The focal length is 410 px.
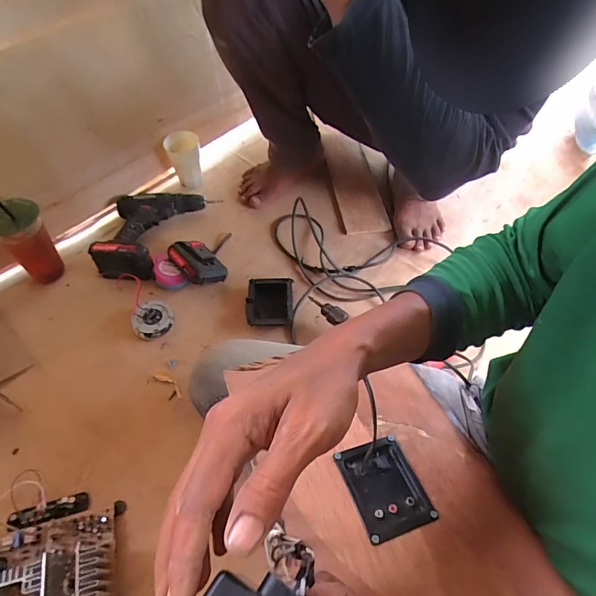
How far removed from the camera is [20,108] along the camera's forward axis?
667 millimetres

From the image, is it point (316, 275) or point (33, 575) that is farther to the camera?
point (316, 275)

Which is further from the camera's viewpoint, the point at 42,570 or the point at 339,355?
the point at 42,570

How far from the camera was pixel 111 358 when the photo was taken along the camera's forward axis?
704mm

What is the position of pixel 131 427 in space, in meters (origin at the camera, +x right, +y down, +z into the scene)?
(-0.261, 0.203, 0.648)

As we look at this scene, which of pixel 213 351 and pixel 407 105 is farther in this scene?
pixel 213 351

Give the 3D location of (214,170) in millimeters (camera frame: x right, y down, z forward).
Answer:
(-195, -297, 964)

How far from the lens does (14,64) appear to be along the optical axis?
62.1cm

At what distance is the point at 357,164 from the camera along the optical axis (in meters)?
1.010

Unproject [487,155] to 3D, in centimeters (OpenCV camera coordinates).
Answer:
(20.9, -15.7, 45.5)

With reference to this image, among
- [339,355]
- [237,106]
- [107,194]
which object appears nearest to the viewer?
[339,355]

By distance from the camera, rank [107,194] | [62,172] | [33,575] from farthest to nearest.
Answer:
[107,194], [62,172], [33,575]

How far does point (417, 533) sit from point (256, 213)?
0.695 meters

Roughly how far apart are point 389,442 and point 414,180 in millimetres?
309

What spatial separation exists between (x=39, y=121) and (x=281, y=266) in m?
0.486

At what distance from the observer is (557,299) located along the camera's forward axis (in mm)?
320

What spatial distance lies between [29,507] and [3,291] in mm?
403

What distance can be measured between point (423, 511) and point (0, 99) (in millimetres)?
821

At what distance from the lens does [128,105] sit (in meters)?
0.800

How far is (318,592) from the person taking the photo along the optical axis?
26.7 cm

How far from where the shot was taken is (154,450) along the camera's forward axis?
629mm

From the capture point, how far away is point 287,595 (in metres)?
0.211

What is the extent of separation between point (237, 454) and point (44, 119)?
72.9 cm
